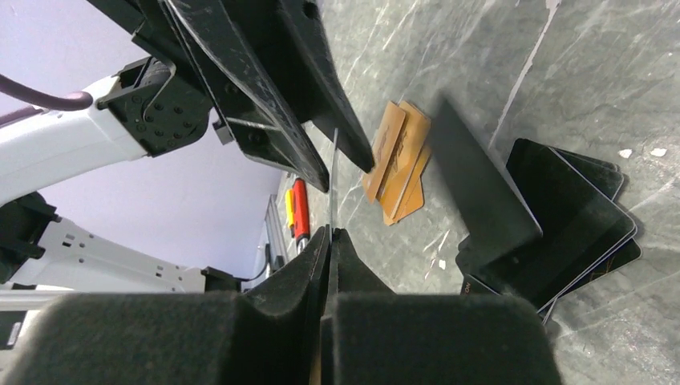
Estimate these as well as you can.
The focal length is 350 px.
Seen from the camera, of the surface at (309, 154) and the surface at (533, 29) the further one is the surface at (533, 29).
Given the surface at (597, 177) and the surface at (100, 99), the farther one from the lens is the surface at (100, 99).
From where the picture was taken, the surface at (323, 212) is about 463 mm away.
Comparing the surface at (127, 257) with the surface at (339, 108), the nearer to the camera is the surface at (339, 108).
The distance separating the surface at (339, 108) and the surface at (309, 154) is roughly 24 mm.
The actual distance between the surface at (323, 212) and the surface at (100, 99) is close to 273 mm.
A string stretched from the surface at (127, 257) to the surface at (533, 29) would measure 471 mm.
